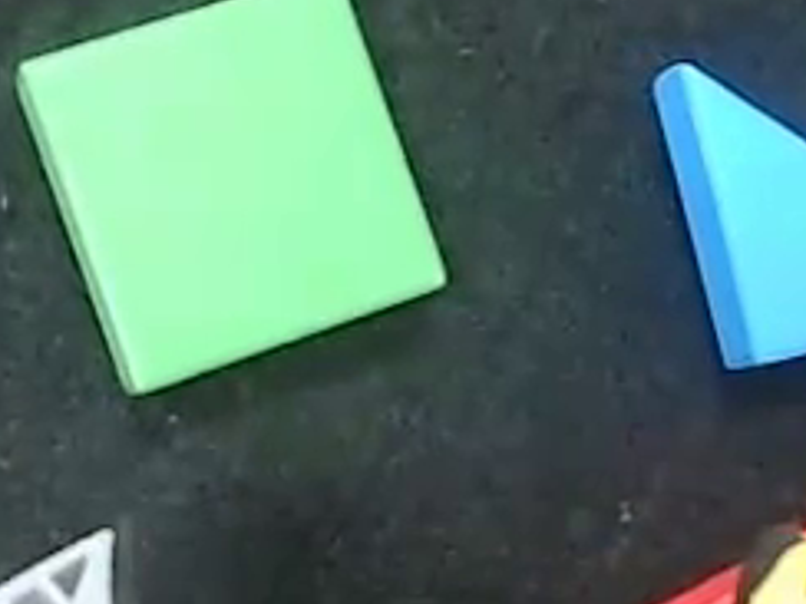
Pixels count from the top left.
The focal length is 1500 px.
**I'm curious how wide the green square is. Report lengths in centimetres.**
3.5

**Range to the green square? Report lengths in centimetres.**
15.2

